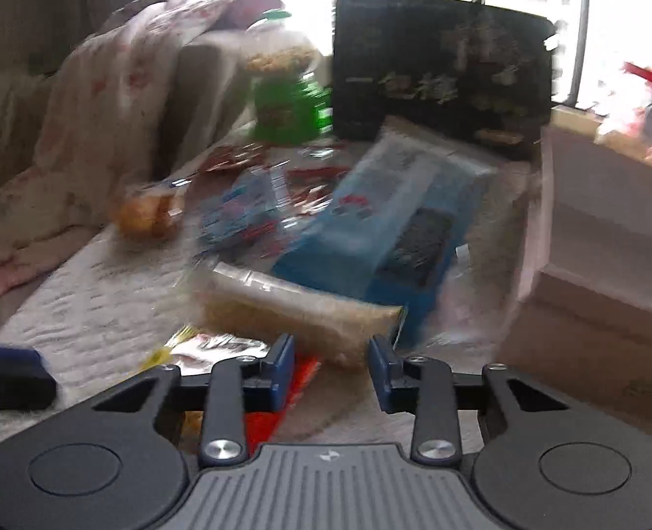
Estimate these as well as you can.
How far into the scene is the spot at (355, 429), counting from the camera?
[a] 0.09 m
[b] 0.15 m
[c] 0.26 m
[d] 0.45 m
[b] 0.15 m
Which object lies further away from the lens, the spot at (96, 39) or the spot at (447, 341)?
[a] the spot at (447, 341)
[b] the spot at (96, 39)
[b] the spot at (96, 39)
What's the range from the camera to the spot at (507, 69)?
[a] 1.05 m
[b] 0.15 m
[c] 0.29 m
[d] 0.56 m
[c] 0.29 m
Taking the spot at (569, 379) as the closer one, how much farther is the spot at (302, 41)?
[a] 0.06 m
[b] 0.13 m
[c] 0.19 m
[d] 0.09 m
[c] 0.19 m
